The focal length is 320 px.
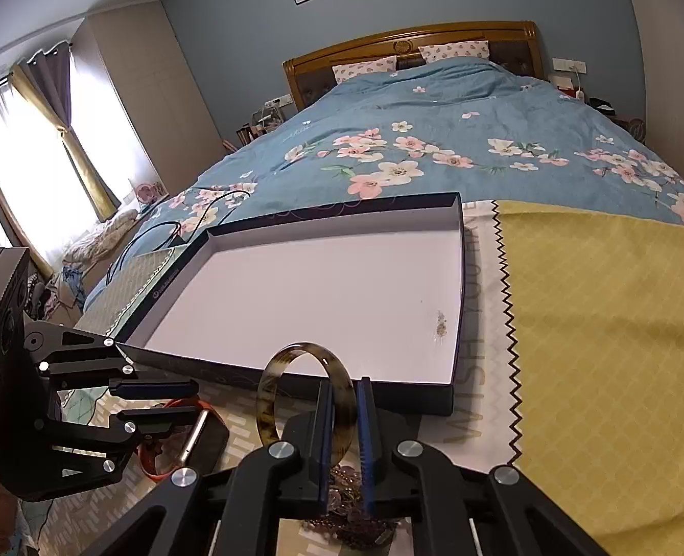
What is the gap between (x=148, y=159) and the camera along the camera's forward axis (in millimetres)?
2019

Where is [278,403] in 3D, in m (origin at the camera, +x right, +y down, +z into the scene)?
(-0.039, 0.076, 0.179)

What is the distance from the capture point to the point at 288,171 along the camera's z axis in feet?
2.226

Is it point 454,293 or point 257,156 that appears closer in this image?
point 454,293

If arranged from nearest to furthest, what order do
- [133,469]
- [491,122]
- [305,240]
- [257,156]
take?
[133,469] → [305,240] → [491,122] → [257,156]

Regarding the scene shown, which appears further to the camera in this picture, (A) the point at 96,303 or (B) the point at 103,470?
(A) the point at 96,303

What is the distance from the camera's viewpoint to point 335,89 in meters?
1.744

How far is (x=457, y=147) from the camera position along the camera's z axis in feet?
2.193

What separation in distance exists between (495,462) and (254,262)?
0.915 feet

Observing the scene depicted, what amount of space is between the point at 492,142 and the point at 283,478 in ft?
2.739

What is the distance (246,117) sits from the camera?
2.454 m

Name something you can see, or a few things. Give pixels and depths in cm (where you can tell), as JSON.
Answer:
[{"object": "yellow cloth", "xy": [621, 343]}, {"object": "blue floral quilt", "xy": [443, 138], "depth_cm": 73.3}, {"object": "tortoiseshell ring", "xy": [307, 399]}]

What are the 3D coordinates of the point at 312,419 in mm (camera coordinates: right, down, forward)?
(-9, 45, 92)

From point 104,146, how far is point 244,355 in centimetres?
274.8

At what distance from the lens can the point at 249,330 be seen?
0.239 metres

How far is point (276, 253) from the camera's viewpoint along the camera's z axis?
0.318 meters

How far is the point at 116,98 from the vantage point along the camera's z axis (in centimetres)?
165.2

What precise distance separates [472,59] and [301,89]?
4.124 ft
